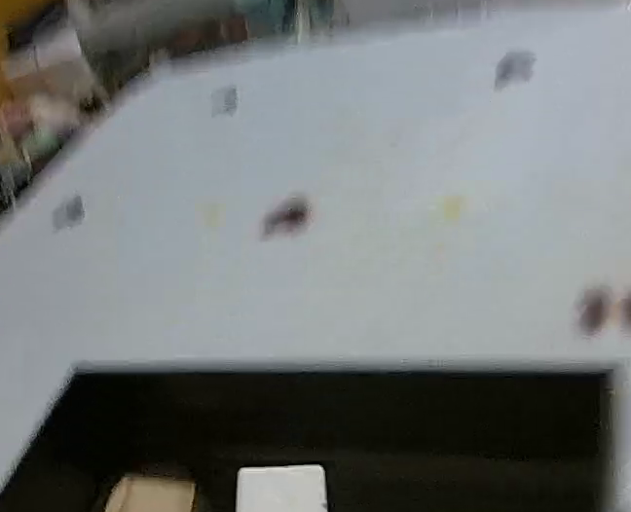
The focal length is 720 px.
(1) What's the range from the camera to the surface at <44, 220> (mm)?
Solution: 561mm
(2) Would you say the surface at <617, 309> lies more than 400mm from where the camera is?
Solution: nope
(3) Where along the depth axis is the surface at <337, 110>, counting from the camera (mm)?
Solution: 518mm
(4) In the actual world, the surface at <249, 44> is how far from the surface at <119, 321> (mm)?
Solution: 710mm
